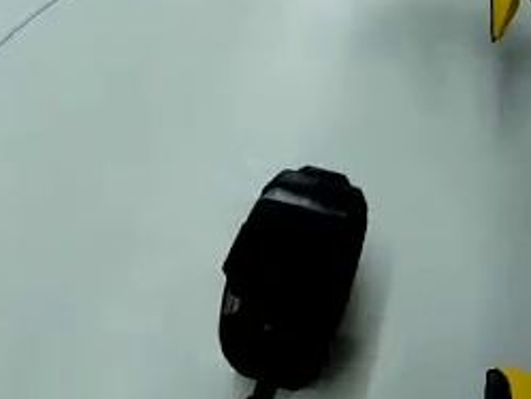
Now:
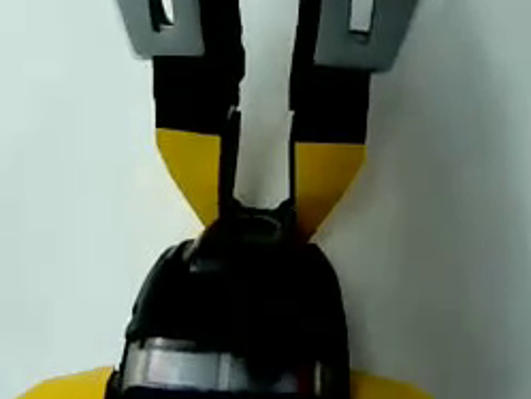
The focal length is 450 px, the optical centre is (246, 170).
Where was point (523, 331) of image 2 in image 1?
[480, 330]
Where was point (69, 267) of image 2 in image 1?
[191, 220]
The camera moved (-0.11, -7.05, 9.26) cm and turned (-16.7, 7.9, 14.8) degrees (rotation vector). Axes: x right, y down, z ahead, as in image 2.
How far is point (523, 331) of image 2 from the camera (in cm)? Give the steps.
Same point in image 1: (480, 330)
Lens distortion: too large to triangulate
Depth ~ 13.8 cm
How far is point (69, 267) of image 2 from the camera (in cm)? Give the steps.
Same point in image 1: (191, 220)
Lens distortion: too large to triangulate
Depth ~ 15.9 cm
